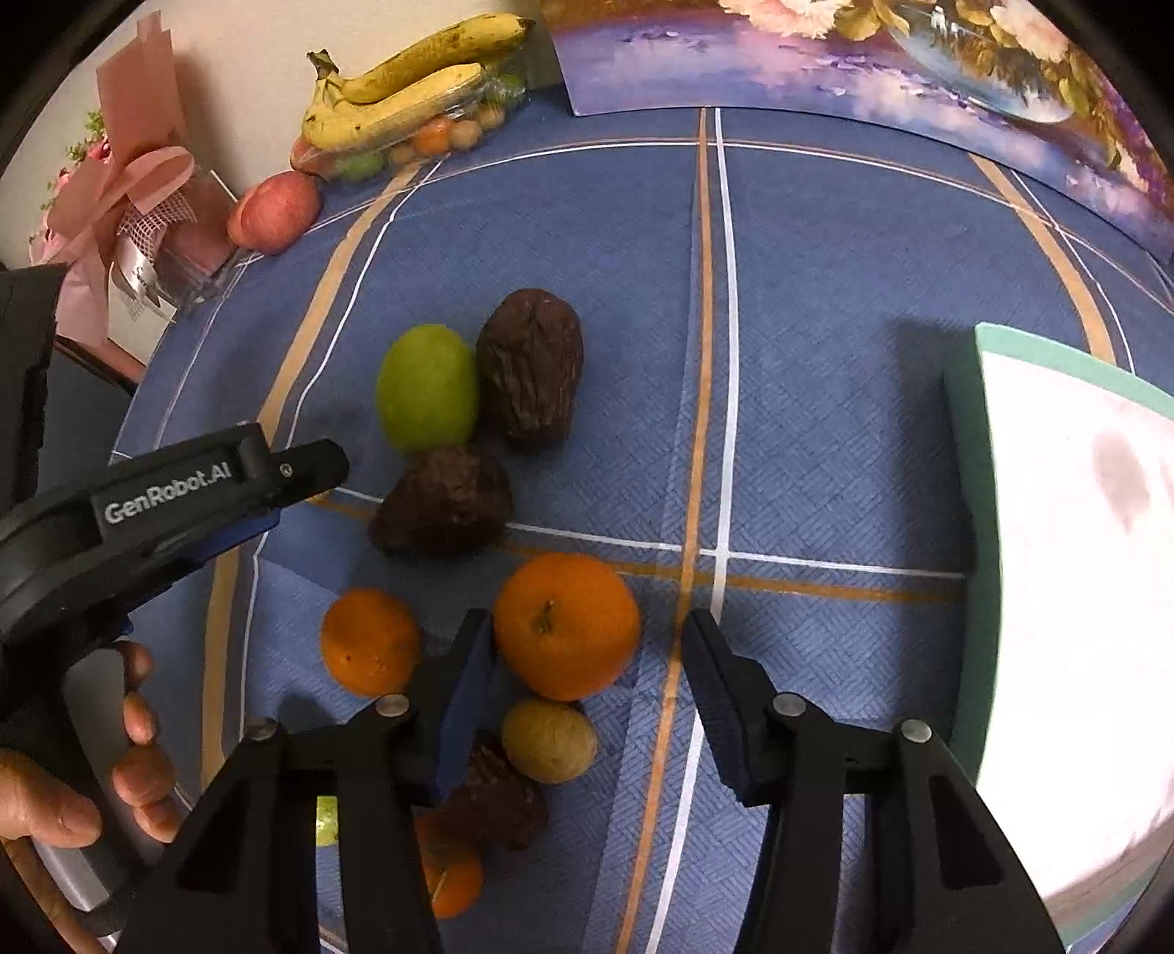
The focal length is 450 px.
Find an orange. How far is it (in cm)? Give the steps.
Location: (564, 614)
Edges: (515, 572), (618, 675)
Apparent size = sqrt((618 - 515)^2 + (675 - 572)^2) = 146 px
Physical size ≈ 3.7 cm
Distance = focal length * physical size / apparent size = 450 * 3.7 / 146 = 11.4 cm
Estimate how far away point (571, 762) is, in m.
0.11
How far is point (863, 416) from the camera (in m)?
0.13
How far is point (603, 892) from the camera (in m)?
0.10
